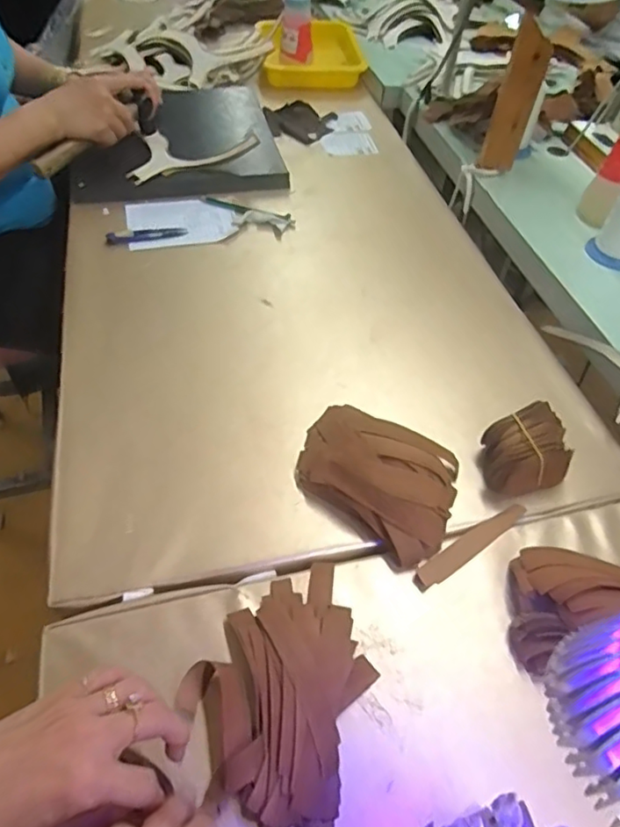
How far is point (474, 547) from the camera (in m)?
0.480
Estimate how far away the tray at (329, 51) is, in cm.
108.0
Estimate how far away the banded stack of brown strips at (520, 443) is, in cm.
52.3
